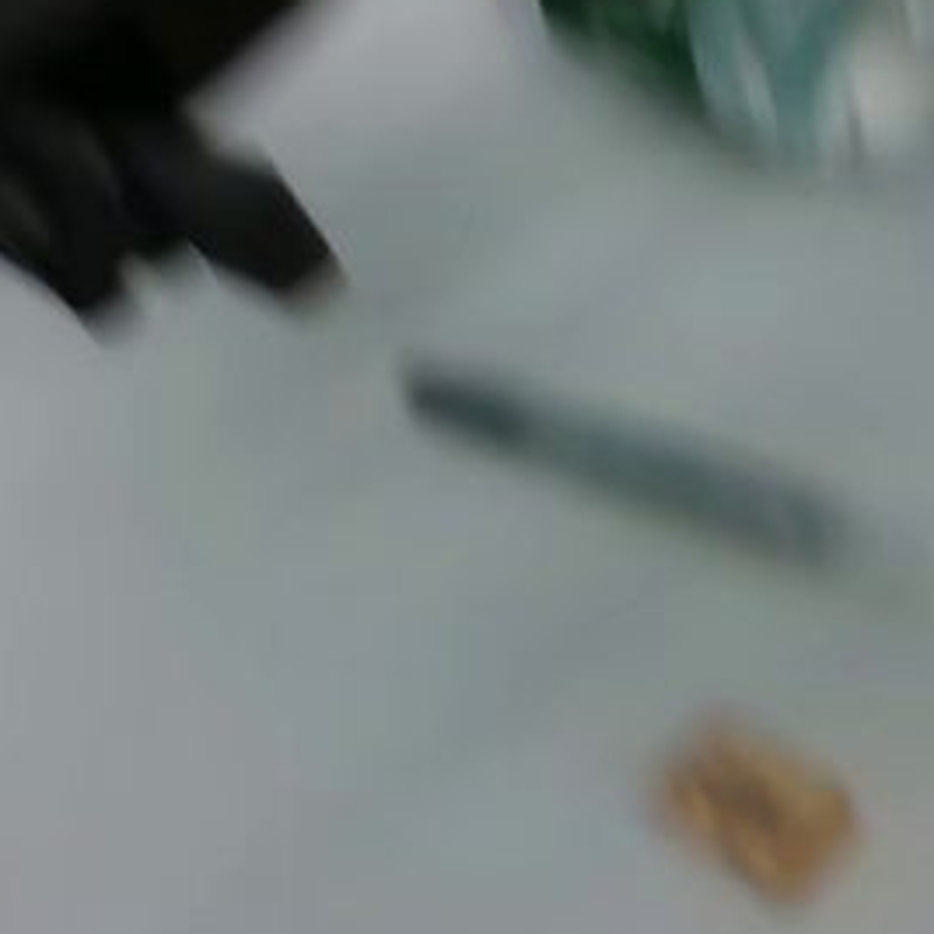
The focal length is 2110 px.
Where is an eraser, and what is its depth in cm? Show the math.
Pixel: (757, 816)
Opposite edges: (718, 862), (796, 750)
Span in the image = sqrt((796 - 718)^2 + (862 - 750)^2) = 136 px
Real span ≈ 2.3 cm
Distance from the camera = focal length * real span / span in the image = 2110 * 2.3 / 136 = 35.7 cm
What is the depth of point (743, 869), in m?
0.348
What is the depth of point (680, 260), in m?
0.448
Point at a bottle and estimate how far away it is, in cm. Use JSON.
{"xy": [869, 26], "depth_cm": 38.9}
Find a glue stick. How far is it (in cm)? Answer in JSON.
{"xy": [624, 473], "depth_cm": 41.5}
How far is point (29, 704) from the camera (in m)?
0.450
